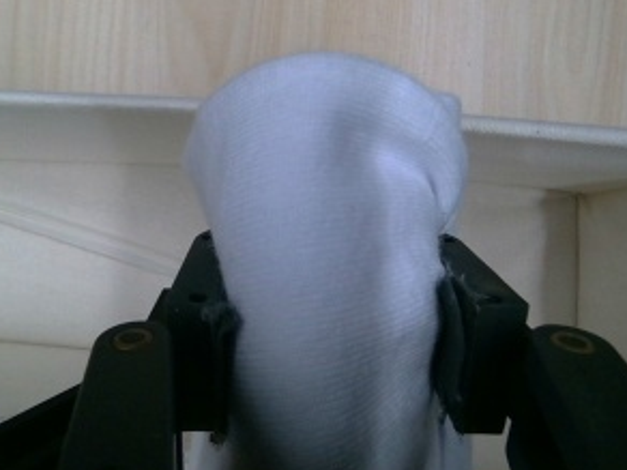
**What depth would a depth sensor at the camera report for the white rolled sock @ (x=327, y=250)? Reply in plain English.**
Along the camera's viewing axis, the white rolled sock @ (x=327, y=250) is 8.0cm out.

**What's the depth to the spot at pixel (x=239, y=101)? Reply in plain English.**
The camera is separated from the spot at pixel (x=239, y=101) by 8.5cm.

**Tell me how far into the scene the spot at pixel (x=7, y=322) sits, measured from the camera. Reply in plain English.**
The camera's distance to the spot at pixel (x=7, y=322) comes out to 22.6cm.

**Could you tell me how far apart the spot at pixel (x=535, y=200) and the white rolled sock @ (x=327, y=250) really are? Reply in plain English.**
The spot at pixel (x=535, y=200) and the white rolled sock @ (x=327, y=250) are 17.9cm apart.

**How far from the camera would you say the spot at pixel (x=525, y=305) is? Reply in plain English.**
The camera sees the spot at pixel (x=525, y=305) at a depth of 7.6cm.

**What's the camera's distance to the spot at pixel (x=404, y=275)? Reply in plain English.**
Measured from the camera, the spot at pixel (x=404, y=275) is 8.4cm away.

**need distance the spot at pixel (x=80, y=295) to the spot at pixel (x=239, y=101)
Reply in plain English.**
The direct distance between the spot at pixel (x=80, y=295) and the spot at pixel (x=239, y=101) works out to 18.2cm.

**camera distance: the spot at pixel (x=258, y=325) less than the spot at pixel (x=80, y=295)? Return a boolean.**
True

